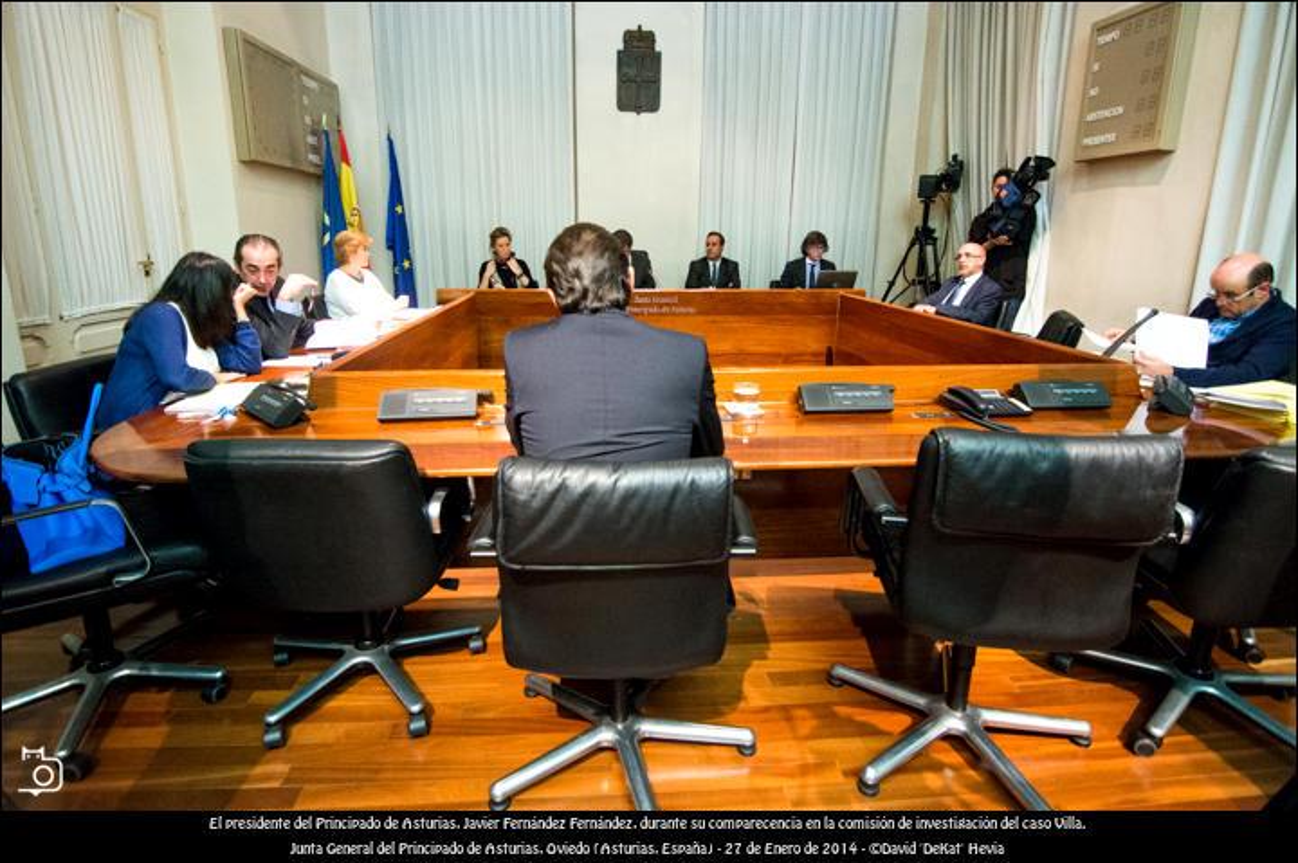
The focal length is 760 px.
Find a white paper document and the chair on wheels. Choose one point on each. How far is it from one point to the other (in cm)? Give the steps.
White paper document: at (1174, 339), depth ≈ 282.7 cm
Chair on wheels: at (1006, 566), depth ≈ 208.8 cm
Offset in the image plane ≈ 120.5 cm
Depth offset = 282.7 - 208.8 = 73.9 cm
Total distance = √(offset in the image plane² + depth offset²) = √(120.5² + 73.9²) = 141.4 cm
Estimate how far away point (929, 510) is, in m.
2.073
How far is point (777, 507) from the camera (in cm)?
355.4
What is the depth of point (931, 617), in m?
2.179
